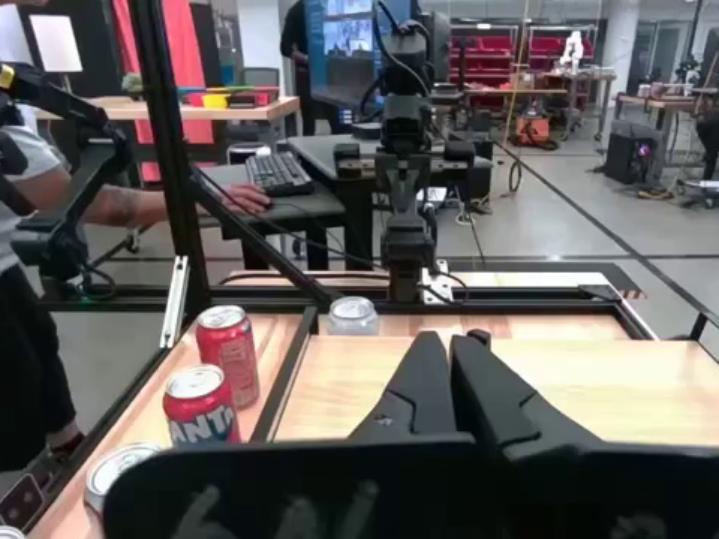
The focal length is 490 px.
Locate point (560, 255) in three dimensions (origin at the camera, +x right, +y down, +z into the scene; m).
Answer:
(1.336, -0.095, 3.111)

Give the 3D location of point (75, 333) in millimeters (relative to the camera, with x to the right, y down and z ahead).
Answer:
(-1348, 305, 2434)

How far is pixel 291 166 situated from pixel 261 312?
2.383 feet

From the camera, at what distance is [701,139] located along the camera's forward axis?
4186 mm

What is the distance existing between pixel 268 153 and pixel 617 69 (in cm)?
495.3

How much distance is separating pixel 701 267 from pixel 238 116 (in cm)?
287.6

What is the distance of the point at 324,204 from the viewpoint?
4.115 feet

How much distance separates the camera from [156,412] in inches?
24.75

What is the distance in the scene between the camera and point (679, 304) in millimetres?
2493

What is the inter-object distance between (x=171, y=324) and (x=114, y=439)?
228 mm

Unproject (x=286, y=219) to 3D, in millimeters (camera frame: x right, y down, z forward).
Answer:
(-174, -123, 1212)

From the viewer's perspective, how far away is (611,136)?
474.8 cm

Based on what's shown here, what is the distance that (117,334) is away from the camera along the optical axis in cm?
242.7

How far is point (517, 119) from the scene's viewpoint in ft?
17.92

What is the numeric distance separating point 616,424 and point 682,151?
5.72m

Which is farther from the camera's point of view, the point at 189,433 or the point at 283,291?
the point at 283,291

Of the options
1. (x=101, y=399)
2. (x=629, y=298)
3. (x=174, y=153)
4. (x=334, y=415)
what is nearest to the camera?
(x=334, y=415)

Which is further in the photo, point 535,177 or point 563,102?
point 563,102

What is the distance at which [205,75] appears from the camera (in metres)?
3.58

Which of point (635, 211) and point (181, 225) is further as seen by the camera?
point (635, 211)

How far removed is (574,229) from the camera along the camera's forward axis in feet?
11.57

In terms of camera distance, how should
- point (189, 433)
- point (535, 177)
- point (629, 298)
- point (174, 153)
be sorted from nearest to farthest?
point (189, 433) → point (174, 153) → point (629, 298) → point (535, 177)

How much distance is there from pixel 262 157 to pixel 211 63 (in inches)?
93.70
